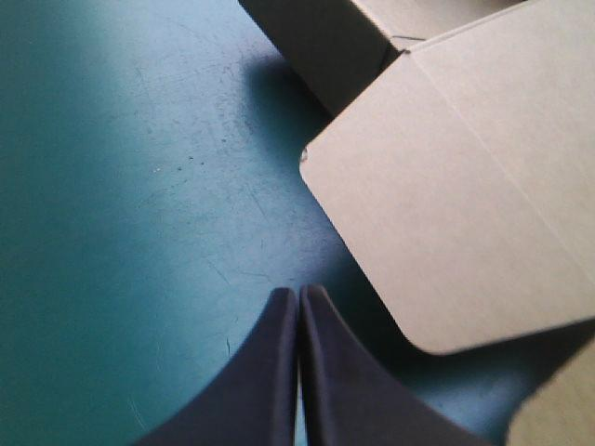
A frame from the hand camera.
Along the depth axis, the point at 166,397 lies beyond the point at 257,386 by 5.9 in.
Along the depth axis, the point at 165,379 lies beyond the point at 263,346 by 5.5 in.
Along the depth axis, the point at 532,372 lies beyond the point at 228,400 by 7.0 in.
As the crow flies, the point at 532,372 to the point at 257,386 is 8.9 in.
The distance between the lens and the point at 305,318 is 3.9 in.
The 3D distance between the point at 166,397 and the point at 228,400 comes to 6.8 in.
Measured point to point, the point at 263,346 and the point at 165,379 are 6.4 in apart.
